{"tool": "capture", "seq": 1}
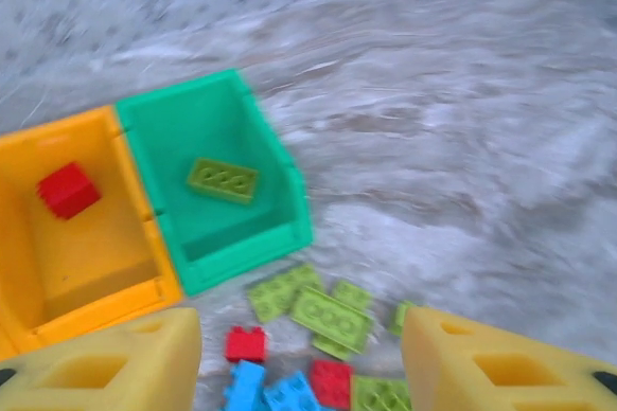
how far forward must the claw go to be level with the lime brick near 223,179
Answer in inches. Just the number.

12.0

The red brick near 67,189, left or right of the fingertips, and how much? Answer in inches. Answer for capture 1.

left 8.3

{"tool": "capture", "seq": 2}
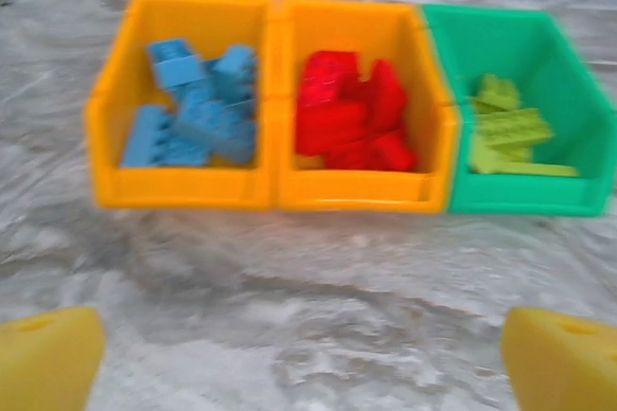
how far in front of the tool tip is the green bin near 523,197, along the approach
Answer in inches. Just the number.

7.5

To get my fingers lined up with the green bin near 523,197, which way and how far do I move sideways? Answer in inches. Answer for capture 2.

right 6.3

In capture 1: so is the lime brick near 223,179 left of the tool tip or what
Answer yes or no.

Yes

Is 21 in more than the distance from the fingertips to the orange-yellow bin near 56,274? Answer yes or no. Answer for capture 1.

Yes

